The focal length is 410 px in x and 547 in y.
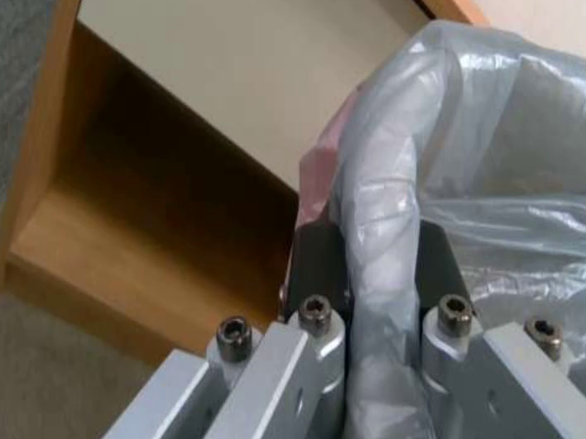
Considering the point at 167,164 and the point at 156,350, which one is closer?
the point at 156,350

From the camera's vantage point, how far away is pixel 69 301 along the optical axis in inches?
17.16

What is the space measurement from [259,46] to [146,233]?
28.0 centimetres

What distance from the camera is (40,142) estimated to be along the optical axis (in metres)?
0.34

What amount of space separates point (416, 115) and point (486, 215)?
5.5 cm

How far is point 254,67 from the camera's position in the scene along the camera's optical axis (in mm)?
287

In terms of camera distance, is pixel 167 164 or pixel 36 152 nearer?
pixel 36 152

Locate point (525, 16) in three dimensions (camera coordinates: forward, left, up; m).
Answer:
(0.589, -0.361, 0.236)

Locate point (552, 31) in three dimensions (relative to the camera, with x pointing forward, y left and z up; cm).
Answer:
(59.8, -41.0, 22.4)

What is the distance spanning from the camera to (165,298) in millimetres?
468

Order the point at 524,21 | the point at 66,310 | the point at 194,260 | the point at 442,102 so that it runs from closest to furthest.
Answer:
the point at 442,102 < the point at 66,310 < the point at 194,260 < the point at 524,21

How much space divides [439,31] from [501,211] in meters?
0.05

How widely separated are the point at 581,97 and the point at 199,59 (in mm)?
238

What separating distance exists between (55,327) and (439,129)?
1.500 ft

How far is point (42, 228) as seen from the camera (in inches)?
16.53

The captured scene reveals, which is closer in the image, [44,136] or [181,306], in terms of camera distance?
[44,136]

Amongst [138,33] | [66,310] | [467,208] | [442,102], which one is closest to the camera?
[442,102]

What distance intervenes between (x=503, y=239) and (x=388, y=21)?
0.16m

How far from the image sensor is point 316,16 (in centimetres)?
26.5

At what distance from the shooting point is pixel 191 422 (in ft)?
0.26

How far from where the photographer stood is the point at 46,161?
0.38m

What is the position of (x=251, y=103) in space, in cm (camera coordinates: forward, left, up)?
(30.2, 3.1, 6.5)

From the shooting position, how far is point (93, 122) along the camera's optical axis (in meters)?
0.51
